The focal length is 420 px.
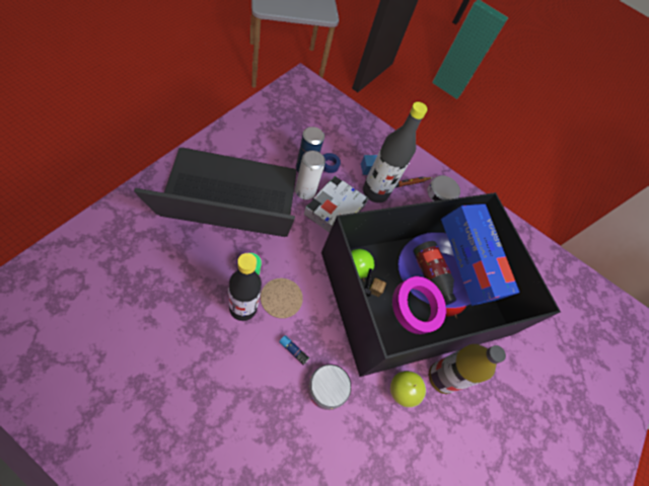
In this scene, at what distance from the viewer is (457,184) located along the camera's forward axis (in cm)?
114.5

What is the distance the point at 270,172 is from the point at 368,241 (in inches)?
12.16

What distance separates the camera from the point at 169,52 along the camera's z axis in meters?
2.427

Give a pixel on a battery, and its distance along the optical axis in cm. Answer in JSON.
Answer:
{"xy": [294, 349], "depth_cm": 85.5}

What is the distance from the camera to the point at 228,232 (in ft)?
3.201

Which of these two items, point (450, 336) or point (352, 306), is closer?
point (352, 306)

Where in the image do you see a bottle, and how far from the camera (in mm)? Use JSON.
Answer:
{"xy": [435, 269], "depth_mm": 875}

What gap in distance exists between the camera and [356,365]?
0.881 meters

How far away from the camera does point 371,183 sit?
3.470ft

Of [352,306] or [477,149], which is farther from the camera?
[477,149]

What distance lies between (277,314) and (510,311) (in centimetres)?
54.8

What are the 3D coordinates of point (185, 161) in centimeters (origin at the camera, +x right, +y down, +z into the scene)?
(-34.6, -20.3, 103.1)

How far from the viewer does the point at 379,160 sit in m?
0.991

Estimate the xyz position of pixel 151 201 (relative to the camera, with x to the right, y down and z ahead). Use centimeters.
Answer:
(-34.6, -8.2, 83.2)

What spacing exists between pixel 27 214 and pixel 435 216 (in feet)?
5.723

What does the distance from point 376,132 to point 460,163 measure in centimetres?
140.7

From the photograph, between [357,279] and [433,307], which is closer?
[357,279]

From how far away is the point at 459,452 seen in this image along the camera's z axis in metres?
0.844

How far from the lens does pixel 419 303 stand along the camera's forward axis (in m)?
0.983
